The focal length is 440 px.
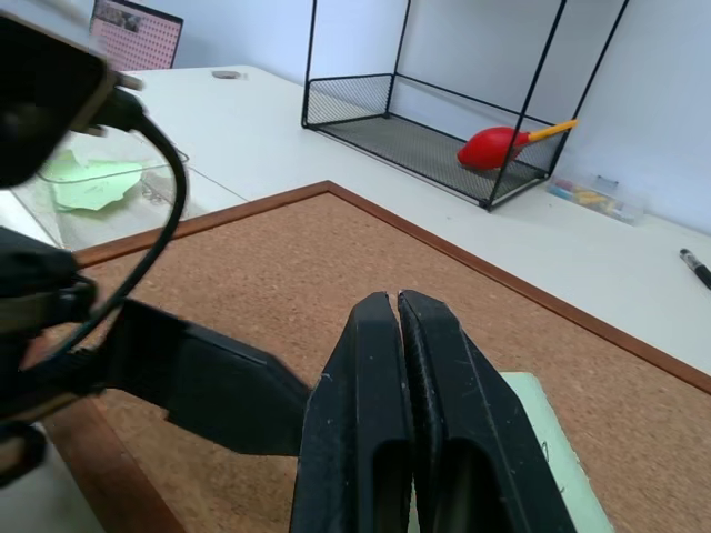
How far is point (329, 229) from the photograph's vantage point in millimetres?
359

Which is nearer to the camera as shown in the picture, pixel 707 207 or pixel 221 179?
pixel 221 179

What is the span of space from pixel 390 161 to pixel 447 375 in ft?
1.634

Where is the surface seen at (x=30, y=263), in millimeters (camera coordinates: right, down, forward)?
(-72, -1, 97)

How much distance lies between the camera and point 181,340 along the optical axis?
0.132 meters

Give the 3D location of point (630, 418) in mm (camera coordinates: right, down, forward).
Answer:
(153, 82, 236)

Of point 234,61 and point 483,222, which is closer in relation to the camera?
point 483,222

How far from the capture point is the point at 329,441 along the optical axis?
0.060 meters

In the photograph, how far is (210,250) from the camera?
1.005 feet

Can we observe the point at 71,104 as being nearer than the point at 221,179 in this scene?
Yes

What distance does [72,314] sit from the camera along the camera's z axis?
0.110 m

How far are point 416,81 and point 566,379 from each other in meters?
0.542

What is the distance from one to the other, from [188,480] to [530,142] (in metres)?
0.484

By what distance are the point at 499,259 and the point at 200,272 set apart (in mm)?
250

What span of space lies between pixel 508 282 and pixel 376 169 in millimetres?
240

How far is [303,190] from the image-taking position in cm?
40.9

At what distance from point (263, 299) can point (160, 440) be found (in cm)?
10.5

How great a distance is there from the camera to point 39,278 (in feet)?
0.320

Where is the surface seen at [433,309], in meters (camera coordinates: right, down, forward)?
(0.016, 0.008, 0.084)

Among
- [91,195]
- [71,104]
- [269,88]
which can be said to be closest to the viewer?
[71,104]

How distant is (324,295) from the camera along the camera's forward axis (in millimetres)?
283

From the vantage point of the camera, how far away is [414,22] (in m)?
0.634

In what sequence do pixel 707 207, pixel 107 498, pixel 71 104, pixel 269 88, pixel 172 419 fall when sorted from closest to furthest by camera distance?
pixel 71 104
pixel 172 419
pixel 107 498
pixel 707 207
pixel 269 88
